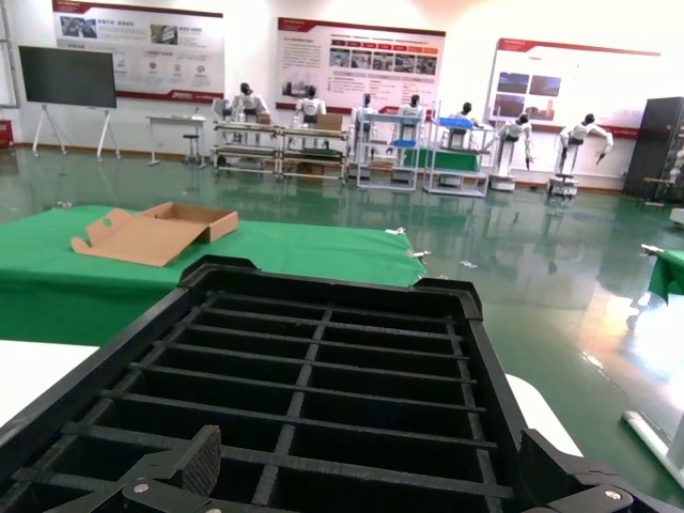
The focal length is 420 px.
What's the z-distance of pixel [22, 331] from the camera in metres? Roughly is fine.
Approx. 0.9 metres.

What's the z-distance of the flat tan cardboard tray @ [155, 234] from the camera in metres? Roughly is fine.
Approx. 1.1 metres.

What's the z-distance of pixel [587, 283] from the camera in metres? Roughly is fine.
Approx. 3.8 metres.

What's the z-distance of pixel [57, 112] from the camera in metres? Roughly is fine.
Approx. 7.2 metres.

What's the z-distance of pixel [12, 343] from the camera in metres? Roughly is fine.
Approx. 0.6 metres.

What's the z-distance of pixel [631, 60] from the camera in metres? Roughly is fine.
Approx. 7.2 metres.

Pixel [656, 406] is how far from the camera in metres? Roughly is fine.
Approx. 2.2 metres.

